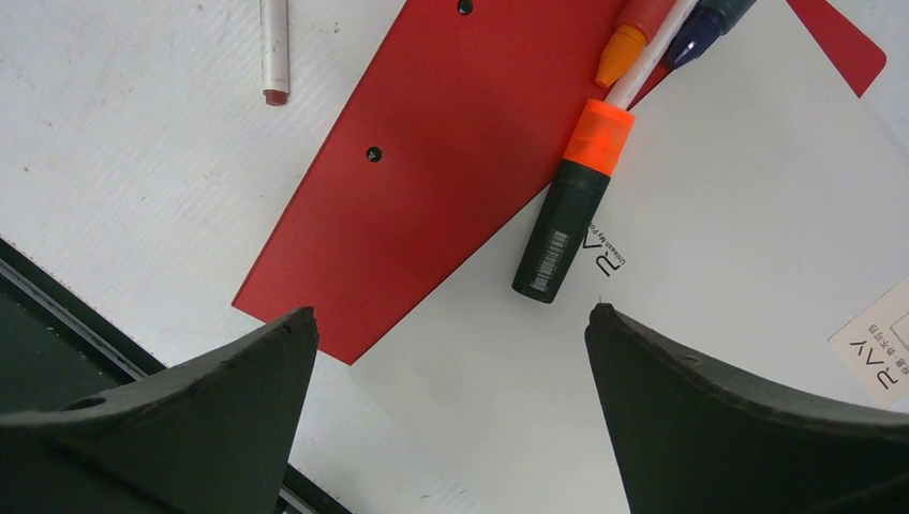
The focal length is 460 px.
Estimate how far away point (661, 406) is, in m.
0.097
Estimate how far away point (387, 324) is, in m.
0.259
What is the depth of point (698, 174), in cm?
24.8
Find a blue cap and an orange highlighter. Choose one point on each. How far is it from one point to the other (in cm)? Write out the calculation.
Blue cap: pixel (702, 29), depth ≈ 22.5 cm
Orange highlighter: pixel (604, 123), depth ≈ 22.8 cm
Difference across the image ≈ 6.6 cm
Depth difference = 22.8 - 22.5 = 0.3 cm
Distance = √(difference across the image² + depth difference²) = √(6.6² + 0.3²) = 6.6 cm
